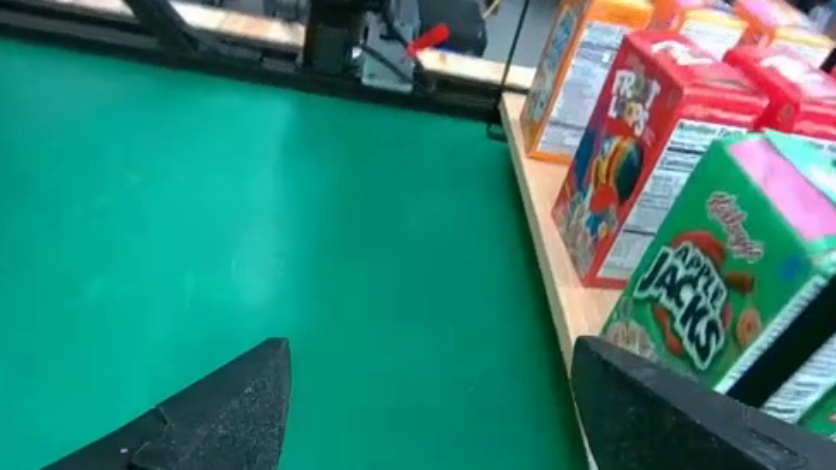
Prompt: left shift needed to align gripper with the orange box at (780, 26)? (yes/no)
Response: no

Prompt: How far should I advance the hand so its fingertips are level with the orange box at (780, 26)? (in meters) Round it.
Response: 0.29

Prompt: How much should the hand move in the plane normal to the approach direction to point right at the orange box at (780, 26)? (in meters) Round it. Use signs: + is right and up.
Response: (0.24, 0.08)

